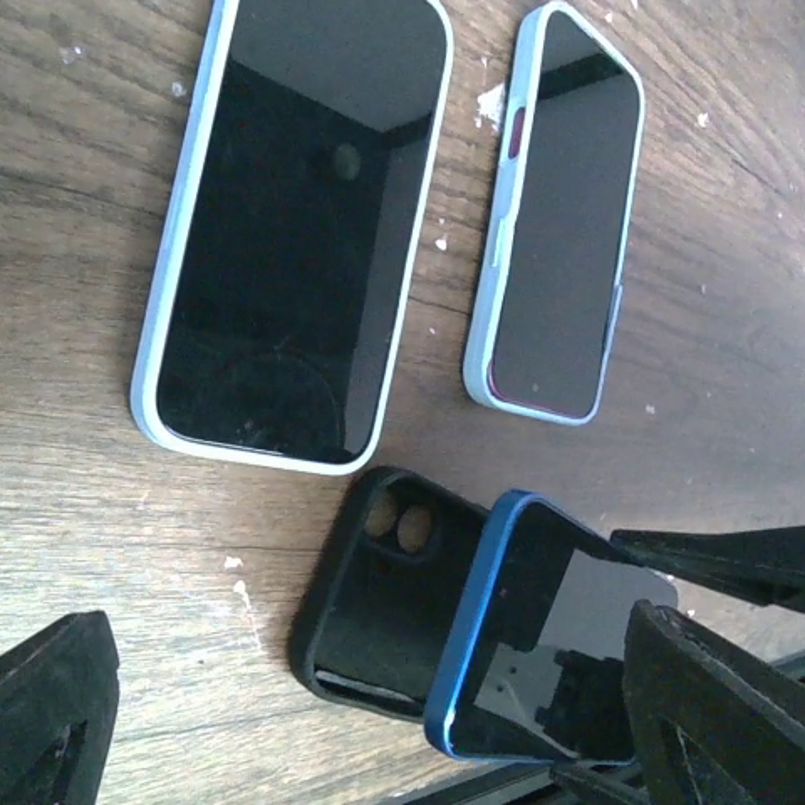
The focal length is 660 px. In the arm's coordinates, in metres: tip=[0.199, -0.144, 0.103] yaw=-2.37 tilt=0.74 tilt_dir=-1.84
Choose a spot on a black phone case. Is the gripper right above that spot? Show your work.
Black phone case: pixel (371, 624)
Going straight down, the gripper lands at: (140, 518)
Offset right in the picture ~ 0.071 m
Offset up in the picture ~ -0.046 m
Picture right, in the arm's axes = (cos(yaw), sin(yaw)) = (cos(-2.37), sin(-2.37)) = (-0.717, -0.697)
Picture up, in the arm's axes = (-sin(yaw), cos(yaw)) = (0.697, -0.717)
Move = offset right * picture right + offset up * picture up = 0.071 * (-0.717, -0.697) + (-0.046) * (0.697, -0.717) = (-0.083, -0.017) m
Goal = tip + move = (0.199, -0.144) + (-0.083, -0.017) = (0.116, -0.161) m
Distance to move = sqrt((-0.083)**2 + (-0.017)**2) = 0.085 m
Lined up (within 0.02 m)? 0.085 >= 0.02, so no
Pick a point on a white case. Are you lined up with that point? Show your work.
White case: pixel (197, 118)
Going straight down, the gripper lands at: (140, 518)
Offset right in the picture ~ 0.015 m
Offset up in the picture ~ 0.101 m
Picture right, in the arm's axes = (cos(yaw), sin(yaw)) = (cos(-2.37), sin(-2.37)) = (-0.717, -0.697)
Picture up, in the arm's axes = (-sin(yaw), cos(yaw)) = (0.697, -0.717)
Move = offset right * picture right + offset up * picture up = 0.015 * (-0.717, -0.697) + 0.101 * (0.697, -0.717) = (0.060, -0.083) m
Goal = tip + move = (0.199, -0.144) + (0.060, -0.083) = (0.259, -0.227) m
Distance to move = sqrt(0.060**2 + (-0.083)**2) = 0.102 m
Lined up (within 0.02 m)? 0.102 >= 0.02, so no
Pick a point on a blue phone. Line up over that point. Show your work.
Blue phone: pixel (529, 678)
Going straight down, the gripper lands at: (140, 518)
Offset right in the picture ~ 0.090 m
Offset up in the picture ~ -0.051 m
Picture right, in the arm's axes = (cos(yaw), sin(yaw)) = (cos(-2.37), sin(-2.37)) = (-0.717, -0.697)
Picture up, in the arm's axes = (-sin(yaw), cos(yaw)) = (0.697, -0.717)
Move = offset right * picture right + offset up * picture up = 0.090 * (-0.717, -0.697) + (-0.051) * (0.697, -0.717) = (-0.100, -0.026) m
Goal = tip + move = (0.199, -0.144) + (-0.100, -0.026) = (0.099, -0.170) m
Distance to move = sqrt((-0.100)**2 + (-0.026)**2) = 0.103 m
Lined up before moving (within 0.02 m)? 0.103 >= 0.02, so no
